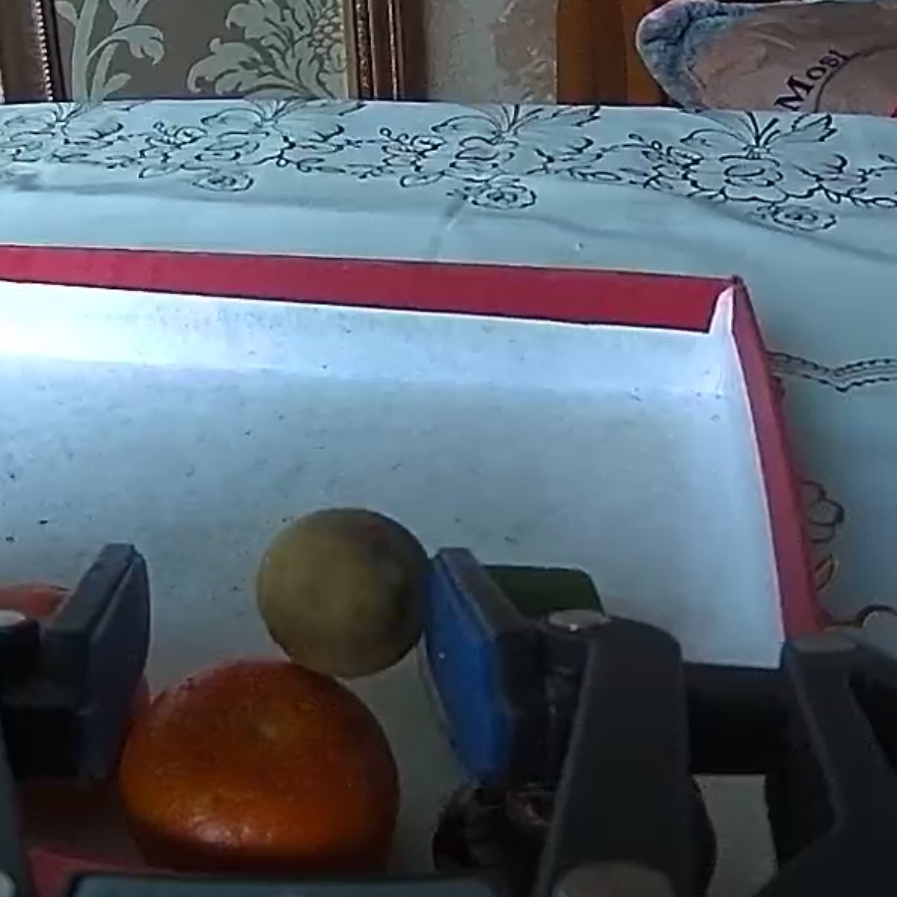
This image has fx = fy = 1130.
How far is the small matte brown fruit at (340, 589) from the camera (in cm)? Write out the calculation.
Real size ≈ 2.2 cm
Opposite edges: (332, 676), (348, 508)
Size in pixels = √((348 - 332)² + (676 - 508)²) = 169 px
Depth = focal length · real size / size in pixels = 1130 · 2.2 / 169 = 14.7 cm
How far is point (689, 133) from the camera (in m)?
0.510
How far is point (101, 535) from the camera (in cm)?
25.9
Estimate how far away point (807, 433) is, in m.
0.274
